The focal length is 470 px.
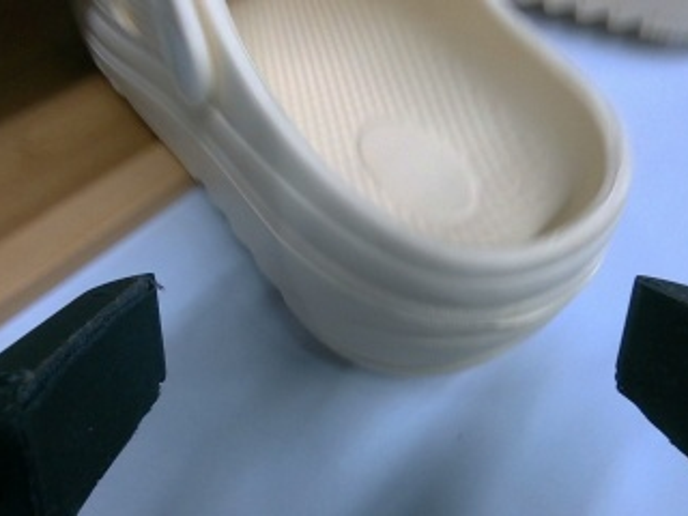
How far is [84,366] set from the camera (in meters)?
0.07

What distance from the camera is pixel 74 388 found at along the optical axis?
2.49 inches

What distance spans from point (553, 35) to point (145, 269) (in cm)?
21.6

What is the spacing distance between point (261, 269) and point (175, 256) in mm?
30

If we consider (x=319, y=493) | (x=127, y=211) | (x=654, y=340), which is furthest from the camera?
(x=127, y=211)

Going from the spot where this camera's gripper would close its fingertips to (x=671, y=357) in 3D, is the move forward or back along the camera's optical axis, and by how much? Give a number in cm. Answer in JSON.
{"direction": "back", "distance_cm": 3.9}

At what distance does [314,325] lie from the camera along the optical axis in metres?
0.14

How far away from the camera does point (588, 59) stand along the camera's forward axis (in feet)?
0.72

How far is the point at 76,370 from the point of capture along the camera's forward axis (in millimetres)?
64

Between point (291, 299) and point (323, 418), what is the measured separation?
3.5cm

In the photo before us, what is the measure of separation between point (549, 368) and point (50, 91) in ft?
0.71

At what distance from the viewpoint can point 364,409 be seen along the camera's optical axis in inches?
5.31

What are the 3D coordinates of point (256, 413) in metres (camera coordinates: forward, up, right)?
(0.133, -0.044, -0.025)

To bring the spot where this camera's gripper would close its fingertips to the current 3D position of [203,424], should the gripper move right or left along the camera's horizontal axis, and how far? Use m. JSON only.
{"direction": "left", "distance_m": 0.050}

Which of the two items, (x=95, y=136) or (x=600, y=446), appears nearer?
(x=600, y=446)

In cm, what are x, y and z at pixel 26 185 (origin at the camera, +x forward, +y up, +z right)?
(16.6, 2.6, -11.3)

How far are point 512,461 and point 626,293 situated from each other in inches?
2.88

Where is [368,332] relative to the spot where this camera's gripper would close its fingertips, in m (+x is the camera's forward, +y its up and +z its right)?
(0.014, -0.013, -0.004)

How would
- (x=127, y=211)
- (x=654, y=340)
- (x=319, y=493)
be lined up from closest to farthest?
(x=654, y=340), (x=319, y=493), (x=127, y=211)

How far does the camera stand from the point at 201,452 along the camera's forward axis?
0.418ft

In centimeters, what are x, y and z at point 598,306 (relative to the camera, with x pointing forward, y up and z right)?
(15.6, -1.6, 8.6)

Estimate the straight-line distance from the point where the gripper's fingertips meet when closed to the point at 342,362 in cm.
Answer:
3.9

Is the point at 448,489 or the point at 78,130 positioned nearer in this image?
the point at 448,489

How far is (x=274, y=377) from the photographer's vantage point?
13.9cm

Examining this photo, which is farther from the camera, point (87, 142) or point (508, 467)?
point (87, 142)

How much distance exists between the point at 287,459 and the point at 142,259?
0.08 metres

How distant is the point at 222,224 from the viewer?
0.16 meters
